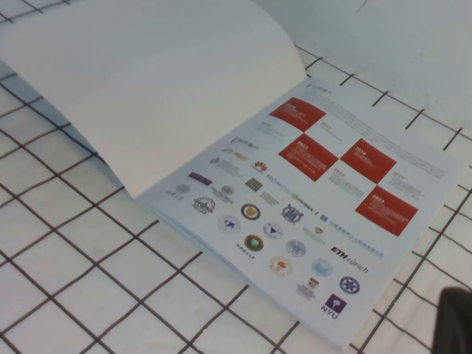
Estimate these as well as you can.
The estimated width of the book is forty-one centimetres.
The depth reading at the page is fifty-two centimetres.
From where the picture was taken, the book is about forty-nine centimetres away.
